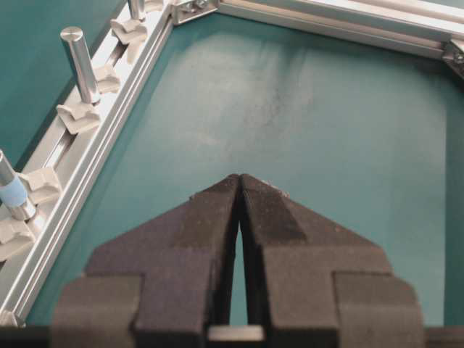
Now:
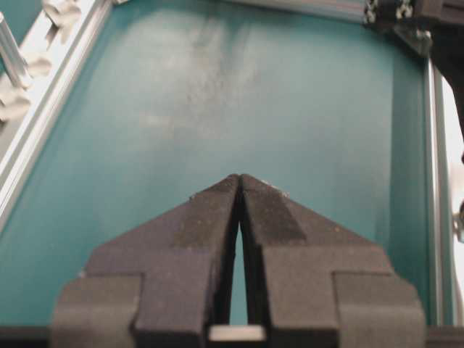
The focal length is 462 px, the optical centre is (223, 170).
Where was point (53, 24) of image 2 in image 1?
[119, 42]
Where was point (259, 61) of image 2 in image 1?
[314, 87]
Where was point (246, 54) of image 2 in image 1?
[302, 79]
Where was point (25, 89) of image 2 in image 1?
[94, 105]
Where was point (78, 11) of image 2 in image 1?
[144, 30]
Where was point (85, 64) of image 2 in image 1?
[146, 82]
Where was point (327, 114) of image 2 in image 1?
[380, 142]
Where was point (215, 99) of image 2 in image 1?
[271, 123]
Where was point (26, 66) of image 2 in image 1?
[96, 83]
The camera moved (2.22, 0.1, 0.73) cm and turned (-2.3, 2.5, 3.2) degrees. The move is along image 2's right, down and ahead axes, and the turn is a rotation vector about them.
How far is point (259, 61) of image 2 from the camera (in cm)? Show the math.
Same point in image 1: (314, 87)
Lens distortion: small
Corrected for the turn = (314, 87) rotated by (2.3, -2.5, -3.2) degrees = (289, 64)
Disparity in x = 289 - 259 = 30 px
Pixels from centre = 289 - 223 = 66 px
Depth = (focal length · move right - pixels from centre · move ahead) / disparity = (462 · 2.22 - 66 · 0.73) / 30 = (1025.64 - 48.18) / 30 = 977.46 / 30 = 32.6 cm
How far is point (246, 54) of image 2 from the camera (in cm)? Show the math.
Same point in image 1: (302, 79)
Lens distortion: small
Corrected for the turn = (302, 79) rotated by (2.3, -2.5, -3.2) degrees = (276, 56)
Disparity in x = 276 - 246 = 30 px
Pixels from centre = 276 - 223 = 53 px
Depth = (focal length · move right - pixels from centre · move ahead) / disparity = (462 · 2.22 - 53 · 0.73) / 30 = (1025.64 - 38.69) / 30 = 986.95 / 30 = 32.9 cm
